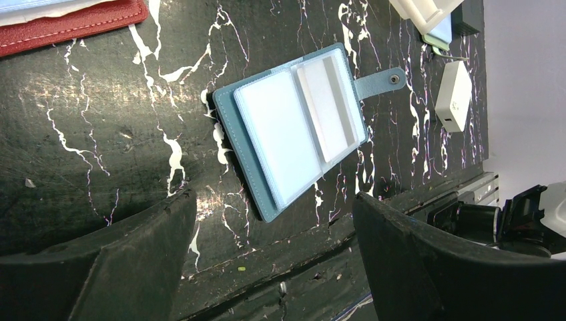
1. In terms of depth, which comes first from the camera: point x=283, y=206 or point x=426, y=202?
Looking at point x=283, y=206 and point x=426, y=202, the camera sits closer to point x=283, y=206.
2. Check whether point x=267, y=259 lies at a greater depth than point x=36, y=74. Yes or no?
yes
3. Can you measure point x=426, y=202 to point x=526, y=76?
distance from point x=426, y=202 to point x=526, y=76 is roughly 0.417 metres
